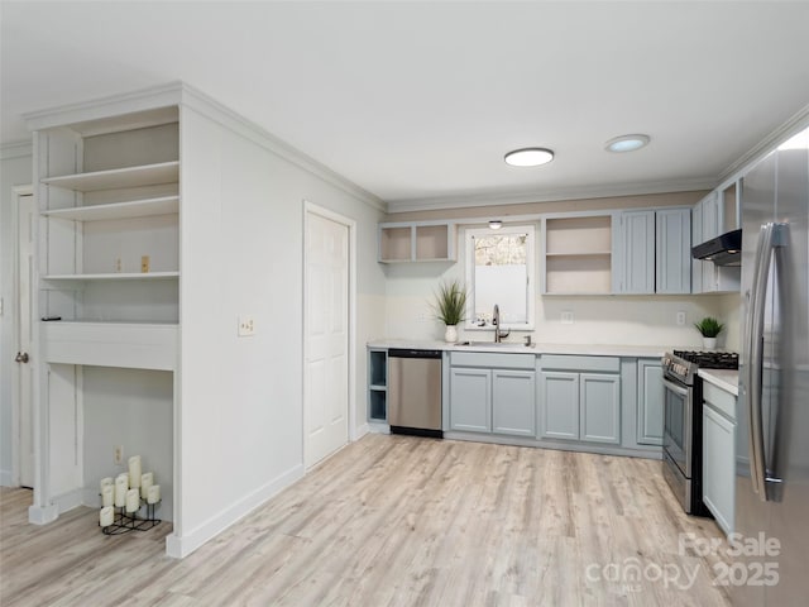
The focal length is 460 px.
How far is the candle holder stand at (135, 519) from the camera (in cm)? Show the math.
Endpoints: (102, 533), (160, 519)
Physical size ≈ 35.7 cm
Size in pixels = √((160 - 102)² + (533 - 519)²) = 60 px
Distance from the camera = focal length × physical size / size in pixels = 460 × 35.7 / 60 = 273.7 cm
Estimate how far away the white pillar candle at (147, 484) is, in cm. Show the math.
Endpoints: (148, 471), (145, 499)
Physical size ≈ 16.3 cm
Size in pixels = √((148 - 145)² + (499 - 471)²) = 28 px
Distance from the camera = focal length × physical size / size in pixels = 460 × 16.3 / 28 = 267.8 cm
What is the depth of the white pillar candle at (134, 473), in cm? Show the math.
Endpoints: (134, 455), (135, 488)
Physical size ≈ 19.7 cm
Size in pixels = √((135 - 134)² + (488 - 455)²) = 33 px
Distance from the camera = focal length × physical size / size in pixels = 460 × 19.7 / 33 = 274.6 cm
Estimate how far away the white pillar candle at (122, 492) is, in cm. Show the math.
Endpoints: (121, 473), (121, 507)
Physical size ≈ 19.9 cm
Size in pixels = 507 - 473 = 34 px
Distance from the camera = focal length × physical size / size in pixels = 460 × 19.9 / 34 = 269.2 cm
